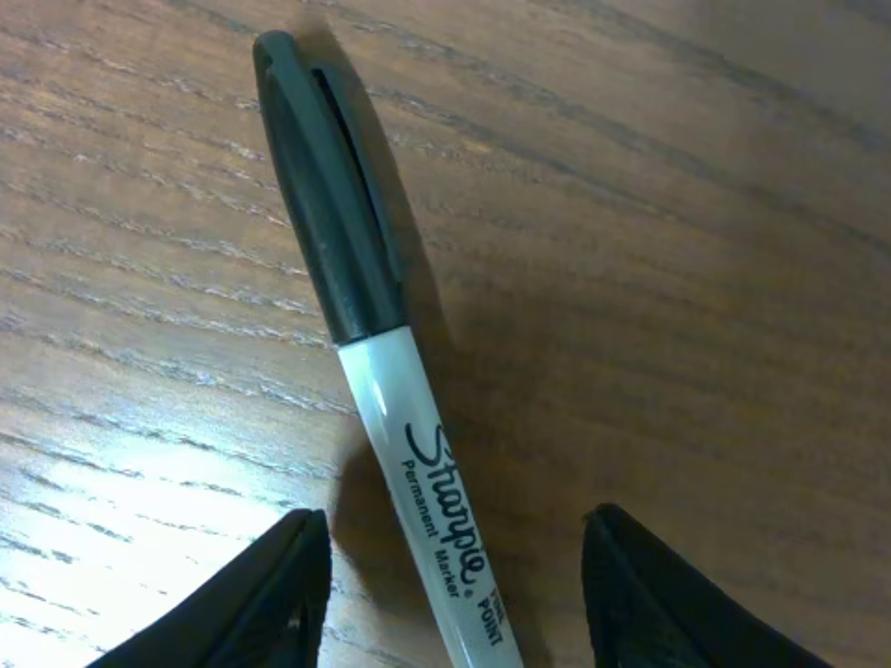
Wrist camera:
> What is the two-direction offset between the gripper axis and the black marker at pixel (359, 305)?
left by 1.4 centimeters; up by 3.6 centimeters
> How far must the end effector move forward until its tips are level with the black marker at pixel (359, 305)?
1.5 centimeters
